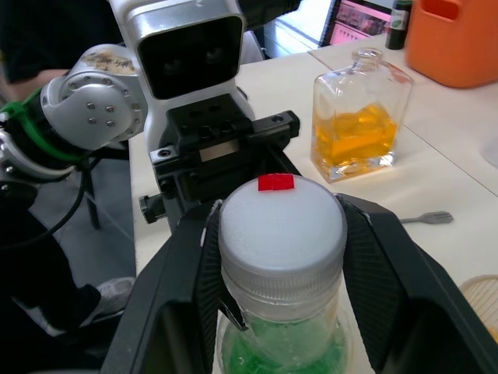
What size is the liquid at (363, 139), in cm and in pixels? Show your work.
Physical size ≈ 9.5 cm
Opposite edges: (313, 145), (394, 136)
Size in pixels = √((394 − 313)² + (145 − 136)²) = 81 px
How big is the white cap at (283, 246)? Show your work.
Physical size ≈ 3.9 cm
Opposite edges: (278, 190), (290, 319)
Size in pixels = √((290 − 278)² + (319 − 190)²) = 130 px
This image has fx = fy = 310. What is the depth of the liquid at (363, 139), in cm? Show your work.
Distance = focal length × physical size / size in pixels = 310 × 9.5 / 81 = 36.4 cm
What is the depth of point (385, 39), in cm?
69.7
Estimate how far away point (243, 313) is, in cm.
9.7
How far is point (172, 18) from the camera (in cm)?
10.8
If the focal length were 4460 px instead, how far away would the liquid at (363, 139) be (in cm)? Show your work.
Distance = focal length × physical size / size in pixels = 4460 × 9.5 / 81 = 523.1 cm
